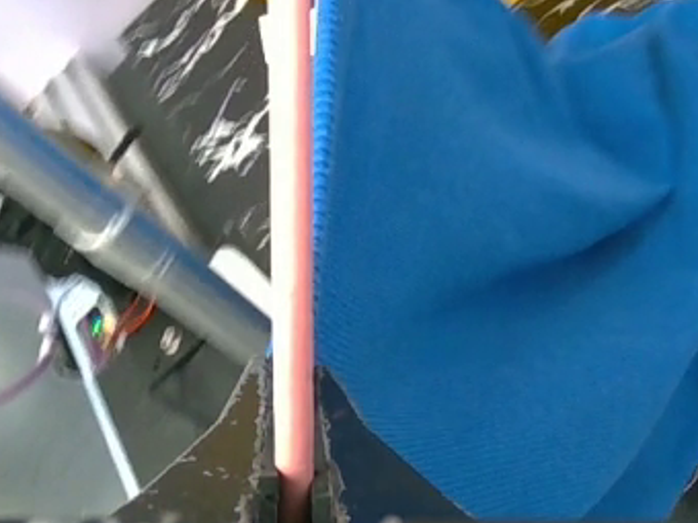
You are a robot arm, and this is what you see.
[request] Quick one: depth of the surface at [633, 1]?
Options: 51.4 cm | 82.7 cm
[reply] 51.4 cm
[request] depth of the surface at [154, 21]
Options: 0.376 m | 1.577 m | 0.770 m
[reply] 0.770 m
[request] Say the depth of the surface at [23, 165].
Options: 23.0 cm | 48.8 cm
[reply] 23.0 cm
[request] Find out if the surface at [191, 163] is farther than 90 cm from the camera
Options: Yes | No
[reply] No
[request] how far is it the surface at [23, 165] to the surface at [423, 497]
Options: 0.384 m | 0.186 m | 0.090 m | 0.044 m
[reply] 0.186 m
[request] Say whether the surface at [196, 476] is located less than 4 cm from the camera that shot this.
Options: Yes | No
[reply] No
